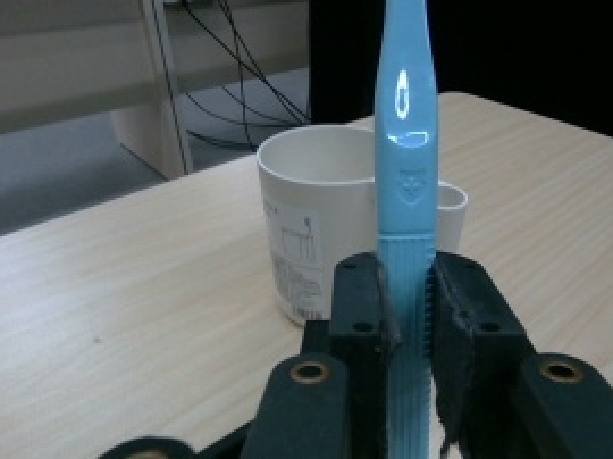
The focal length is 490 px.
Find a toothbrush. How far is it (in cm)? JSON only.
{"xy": [405, 214], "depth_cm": 9.6}
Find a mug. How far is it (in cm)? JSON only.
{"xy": [321, 219], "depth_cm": 23.1}
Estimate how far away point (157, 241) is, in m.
0.349
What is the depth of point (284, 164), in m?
0.278
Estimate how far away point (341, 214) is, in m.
0.230
